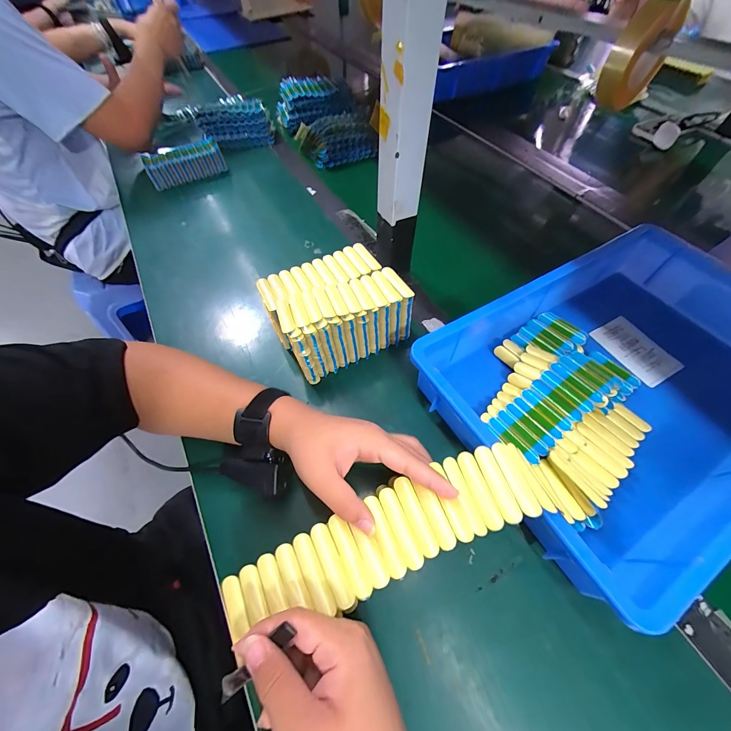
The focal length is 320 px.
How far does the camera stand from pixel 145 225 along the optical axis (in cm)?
79.9

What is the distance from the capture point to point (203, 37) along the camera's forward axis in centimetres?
124.9

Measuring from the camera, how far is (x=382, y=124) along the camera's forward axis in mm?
356

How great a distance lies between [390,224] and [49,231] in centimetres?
84.3

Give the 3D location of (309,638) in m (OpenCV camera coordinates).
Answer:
(-0.036, 0.177, 0.205)

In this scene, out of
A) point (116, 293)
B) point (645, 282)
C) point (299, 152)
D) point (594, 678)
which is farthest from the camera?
point (116, 293)

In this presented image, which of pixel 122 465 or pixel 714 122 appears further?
pixel 122 465

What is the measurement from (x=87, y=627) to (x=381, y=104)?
54.3cm

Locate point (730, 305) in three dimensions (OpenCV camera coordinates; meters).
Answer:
(0.486, -0.079, 0.420)

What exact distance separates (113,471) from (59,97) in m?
1.111

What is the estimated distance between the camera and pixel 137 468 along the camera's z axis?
3.869 ft

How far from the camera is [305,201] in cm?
67.4

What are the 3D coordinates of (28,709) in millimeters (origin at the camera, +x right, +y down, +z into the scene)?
(-209, 213, 195)

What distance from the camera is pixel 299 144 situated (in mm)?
742

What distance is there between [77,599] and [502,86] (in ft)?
4.484

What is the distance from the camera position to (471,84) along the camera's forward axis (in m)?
0.862

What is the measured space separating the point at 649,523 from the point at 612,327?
0.261 metres

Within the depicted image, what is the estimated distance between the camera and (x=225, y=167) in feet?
2.255

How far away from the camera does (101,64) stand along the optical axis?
0.795m

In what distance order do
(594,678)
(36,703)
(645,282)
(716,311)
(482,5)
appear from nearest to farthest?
(36,703) < (594,678) < (716,311) < (645,282) < (482,5)

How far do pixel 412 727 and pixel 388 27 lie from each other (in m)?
0.602

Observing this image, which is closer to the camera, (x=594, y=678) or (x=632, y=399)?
(x=594, y=678)
